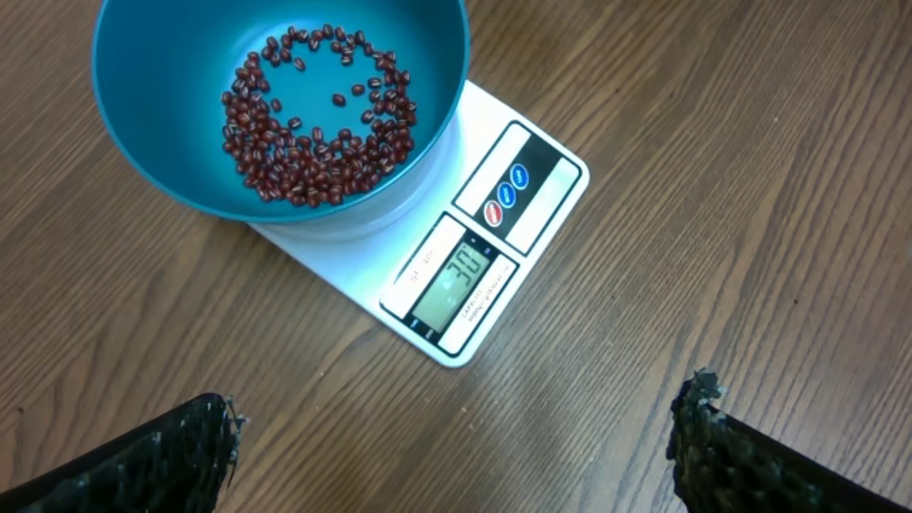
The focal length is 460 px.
You point straight at the blue bowl seen at x=173, y=44 after moving 5.8 in to the left and 2.6 in up.
The remaining forward travel before the fingers are even with the white scale seen at x=432, y=250 is 6.9 in.
The lateral move that lines the hand up with the white scale seen at x=432, y=250 is 0.6 in to the left.
Counting only the direction the gripper points, the blue bowl seen at x=173, y=44 is ahead of the jaw tips by 7.5 in.
